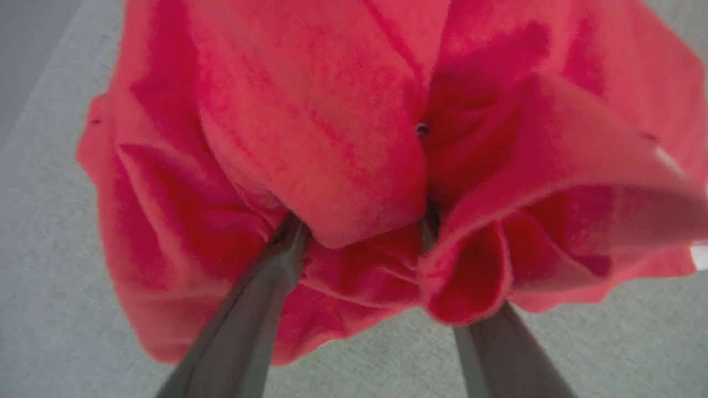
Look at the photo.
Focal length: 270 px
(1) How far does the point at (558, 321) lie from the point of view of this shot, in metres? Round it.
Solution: 0.11 m
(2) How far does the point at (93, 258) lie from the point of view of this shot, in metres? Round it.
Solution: 0.13 m
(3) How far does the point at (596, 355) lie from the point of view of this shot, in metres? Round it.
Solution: 0.11 m
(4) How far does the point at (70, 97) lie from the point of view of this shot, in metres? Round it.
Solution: 0.13 m
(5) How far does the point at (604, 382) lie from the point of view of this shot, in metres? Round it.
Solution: 0.11 m
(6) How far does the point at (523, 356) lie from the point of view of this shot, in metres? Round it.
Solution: 0.05 m
